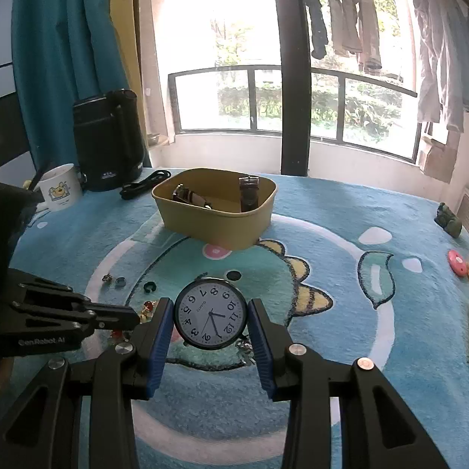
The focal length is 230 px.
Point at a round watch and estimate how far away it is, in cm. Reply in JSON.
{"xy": [210, 314], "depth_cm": 11.6}
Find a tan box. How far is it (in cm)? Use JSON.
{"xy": [216, 220], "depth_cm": 25.7}
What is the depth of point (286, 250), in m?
0.27
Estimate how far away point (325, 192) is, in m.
0.37
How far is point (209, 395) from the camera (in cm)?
14.6
